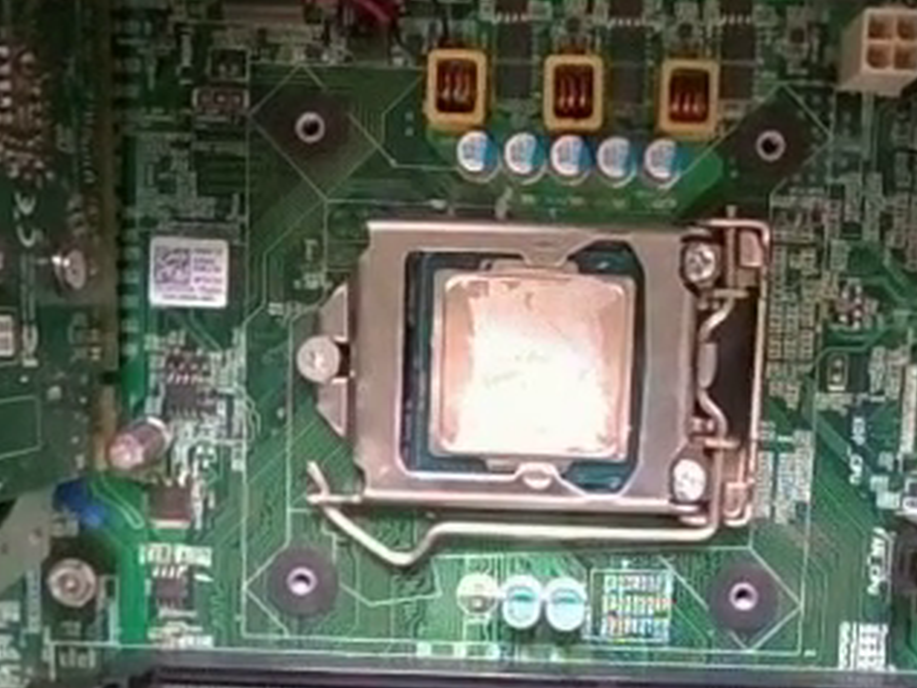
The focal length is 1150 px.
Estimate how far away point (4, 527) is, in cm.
15.8
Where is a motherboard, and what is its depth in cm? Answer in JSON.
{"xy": [461, 221], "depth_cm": 18.3}
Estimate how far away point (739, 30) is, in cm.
18.3
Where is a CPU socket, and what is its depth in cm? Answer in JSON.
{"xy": [545, 380], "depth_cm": 18.6}
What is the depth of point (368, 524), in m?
0.192
